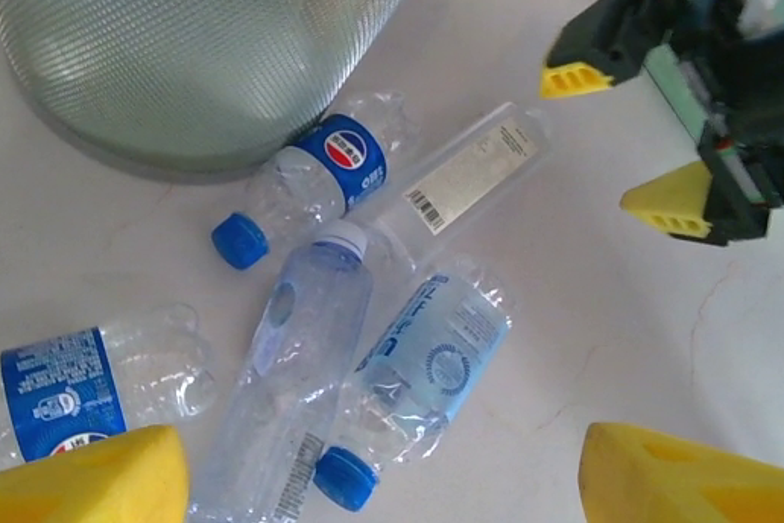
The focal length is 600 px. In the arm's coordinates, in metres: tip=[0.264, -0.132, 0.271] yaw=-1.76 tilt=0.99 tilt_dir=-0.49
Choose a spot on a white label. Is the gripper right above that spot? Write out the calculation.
White label: pixel (471, 166)
Spot straight below the gripper: (176, 517)
Gap right in the image ~ 0.154 m
Gap up in the image ~ 0.212 m
Image right, in the arm's axes = (cos(yaw), sin(yaw)) = (cos(-1.76), sin(-1.76)) = (-0.188, -0.982)
Image up, in the arm's axes = (-sin(yaw), cos(yaw)) = (0.982, -0.188)
Move = gap right * image right + gap up * image up = 0.154 * (-0.188, -0.982) + 0.212 * (0.982, -0.188) = (0.179, -0.191) m
Target = tip + move = (0.264, -0.132) + (0.179, -0.191) = (0.443, -0.323) m
Length of the move = sqrt(0.179**2 + (-0.191)**2) = 0.262 m
Lined up (within 0.02 m)? 0.262 >= 0.02, so no
